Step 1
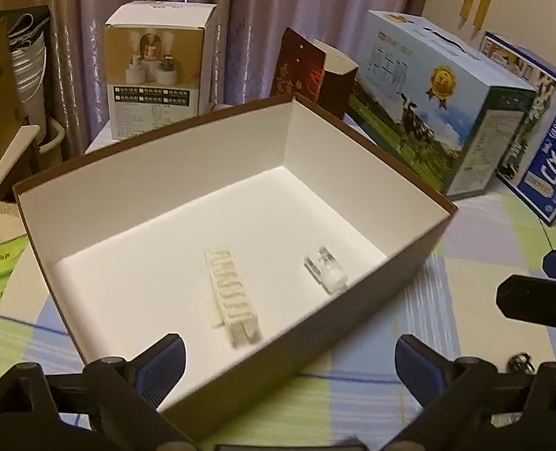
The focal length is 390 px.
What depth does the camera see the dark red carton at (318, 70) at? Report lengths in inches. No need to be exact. 19 in
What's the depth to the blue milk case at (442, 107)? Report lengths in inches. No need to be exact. 19 in
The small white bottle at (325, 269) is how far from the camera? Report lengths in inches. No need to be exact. 16 in
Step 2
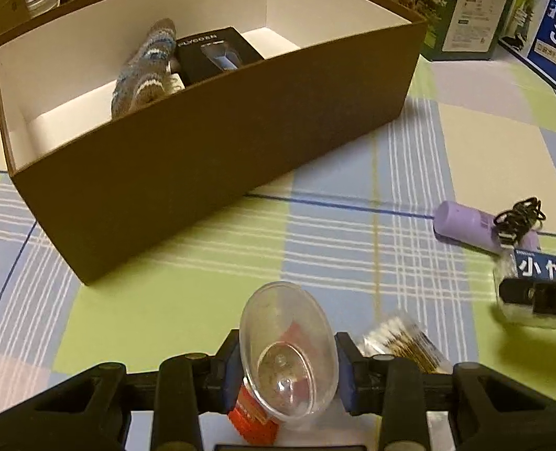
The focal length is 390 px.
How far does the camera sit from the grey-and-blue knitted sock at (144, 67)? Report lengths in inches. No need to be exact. 12 in
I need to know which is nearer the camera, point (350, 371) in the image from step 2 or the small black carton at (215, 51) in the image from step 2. Point (350, 371) in the image from step 2
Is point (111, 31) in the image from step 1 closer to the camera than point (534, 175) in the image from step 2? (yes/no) No
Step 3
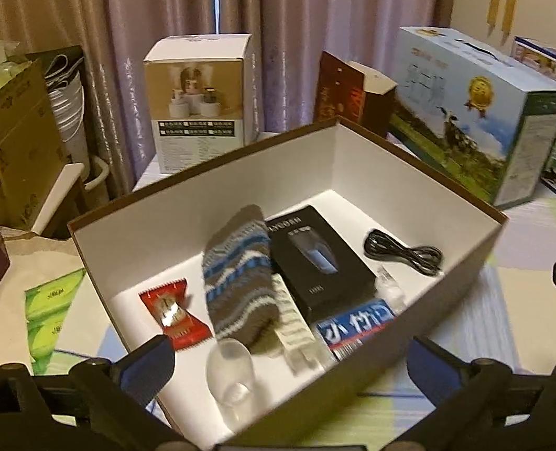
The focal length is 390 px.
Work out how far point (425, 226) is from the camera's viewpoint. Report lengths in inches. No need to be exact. 17 in
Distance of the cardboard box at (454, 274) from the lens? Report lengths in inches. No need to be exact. 12 in
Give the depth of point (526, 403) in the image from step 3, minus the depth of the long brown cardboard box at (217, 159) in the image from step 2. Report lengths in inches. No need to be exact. -8 in
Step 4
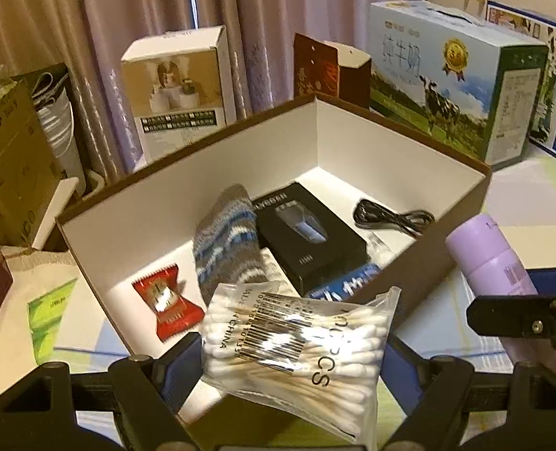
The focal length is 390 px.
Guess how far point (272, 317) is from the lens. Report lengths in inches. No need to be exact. 6 in
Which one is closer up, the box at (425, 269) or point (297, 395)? Point (297, 395)
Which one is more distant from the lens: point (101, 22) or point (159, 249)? Point (101, 22)
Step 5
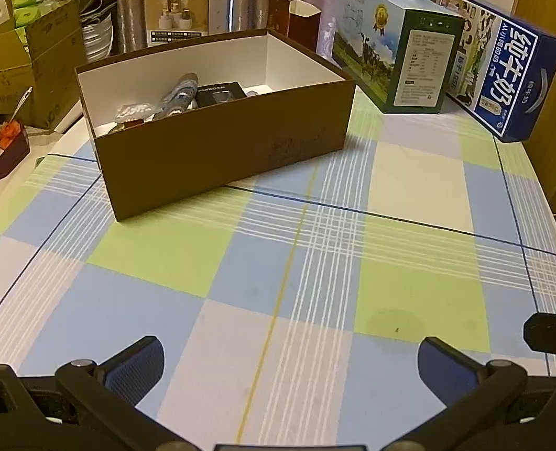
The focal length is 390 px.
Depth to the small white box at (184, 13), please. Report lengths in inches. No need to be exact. 26 in
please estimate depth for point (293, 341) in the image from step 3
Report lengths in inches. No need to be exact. 13 in
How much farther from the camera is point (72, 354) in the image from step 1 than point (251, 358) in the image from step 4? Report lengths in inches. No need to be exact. 7 in
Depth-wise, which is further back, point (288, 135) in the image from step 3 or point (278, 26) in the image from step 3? Point (278, 26) in the image from step 3
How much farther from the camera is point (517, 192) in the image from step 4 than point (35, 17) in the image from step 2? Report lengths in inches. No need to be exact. 8 in
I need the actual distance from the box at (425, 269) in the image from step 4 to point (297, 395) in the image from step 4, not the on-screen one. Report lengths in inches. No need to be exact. 9 in
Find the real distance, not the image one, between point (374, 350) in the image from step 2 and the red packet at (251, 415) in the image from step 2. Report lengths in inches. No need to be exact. 3 in
